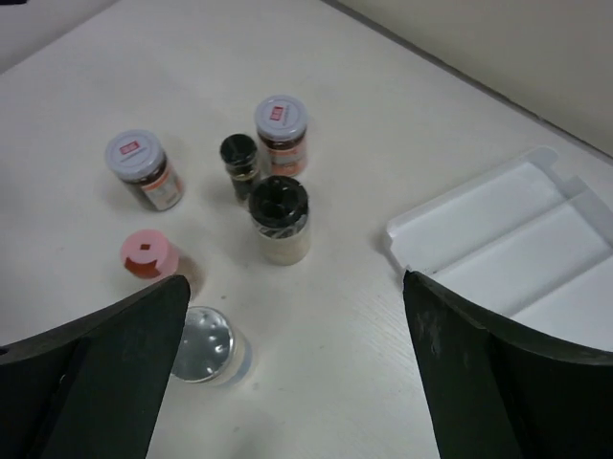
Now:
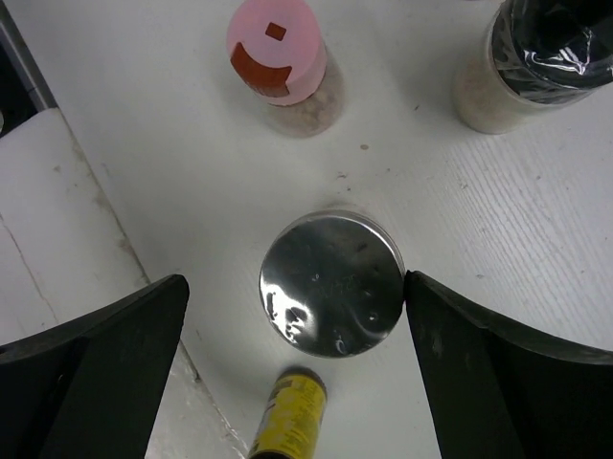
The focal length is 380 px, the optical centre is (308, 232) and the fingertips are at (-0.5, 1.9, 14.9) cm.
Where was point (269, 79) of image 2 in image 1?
[146, 269]
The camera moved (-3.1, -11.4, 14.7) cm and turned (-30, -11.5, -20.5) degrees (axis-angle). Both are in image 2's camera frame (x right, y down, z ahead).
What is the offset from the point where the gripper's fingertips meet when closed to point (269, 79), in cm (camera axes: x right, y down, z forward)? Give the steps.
Match in image 1: (146, 269)
Lens distortion: small
Corrected for the turn = (146, 269) rotated by (30, 11.5, 20.5) degrees = (250, 15)
Disparity in y = 15 − 79 = -64 px
Pixels from centre = 15 − 232 = -217 px
Depth = (focal length × move down − pixels from centre × move ahead) / disparity = (380 × (-11.4) − (-217) × 14.7) / (-64) = (-4332 − (-3189.9)) / (-64) = -1142.1 / (-64) = 17.8 cm
Right of the camera = (x − centre x) × depth / focal length = (269 − 308) × 17.8 / 380 = -1.8 cm
Down from the camera = (y − centre y) × depth / focal length = (79 − 232) × 17.8 / 380 = -7.2 cm
From the fingertips = (right, down, depth) − fingertips = (-1.8, -7.2, 17.8) − (-0.5, 1.9, 14.9) = (-1.3, -9.1, 2.9) cm
Is that point where the fingertips would close? no
